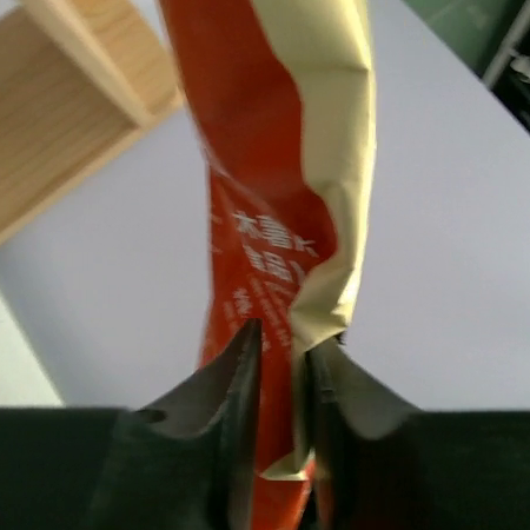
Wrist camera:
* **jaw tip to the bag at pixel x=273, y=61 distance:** 82mm
